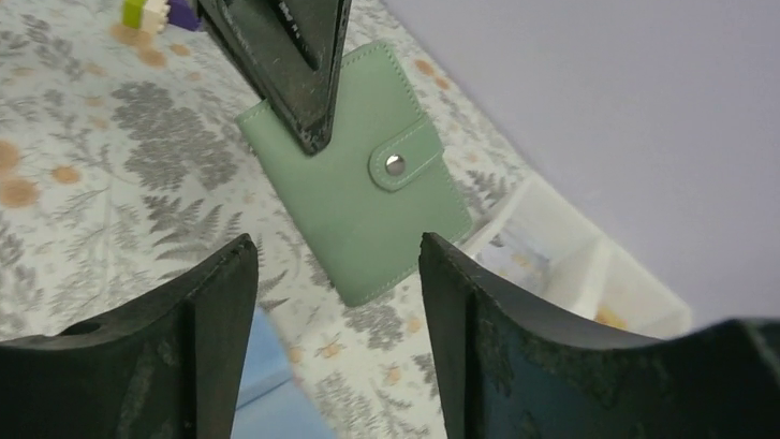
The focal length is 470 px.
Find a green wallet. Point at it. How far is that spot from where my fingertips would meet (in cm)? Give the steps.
Where the fingertips would meet: at (337, 243), depth ≈ 14.9 cm
Green wallet: at (368, 192), depth ≈ 21.5 cm
Ahead = object depth - fingertip depth = 21.5 - 14.9 = 6.6 cm
Right of the fingertips ≈ 1.4 cm
Down from the fingertips ≈ -1.6 cm
Distance = sqrt(ahead^2 + right^2 + down^2) = sqrt(6.6^2 + 1.4^2 + (-1.6)^2) = 6.9 cm
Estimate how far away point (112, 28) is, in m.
0.524
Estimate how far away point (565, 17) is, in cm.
63.5
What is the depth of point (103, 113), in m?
0.449
